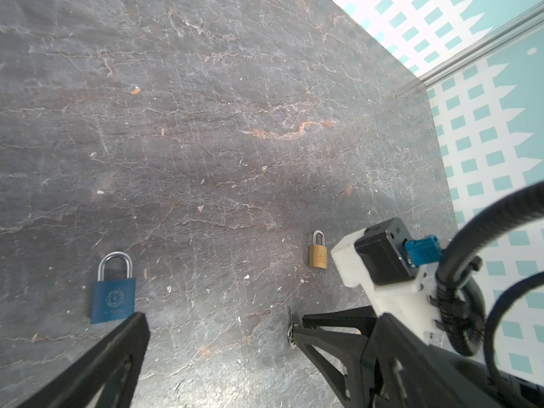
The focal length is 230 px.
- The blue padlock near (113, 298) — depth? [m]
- 0.149 metres or so.
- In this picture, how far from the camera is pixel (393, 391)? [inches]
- 3.4 inches.
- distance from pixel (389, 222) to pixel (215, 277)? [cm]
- About 14.6 centimetres.
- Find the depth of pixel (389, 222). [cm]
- Close to 15.7 centimetres.
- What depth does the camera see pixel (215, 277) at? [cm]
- Roughly 20.3 centimetres.
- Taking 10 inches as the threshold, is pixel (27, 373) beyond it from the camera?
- nope
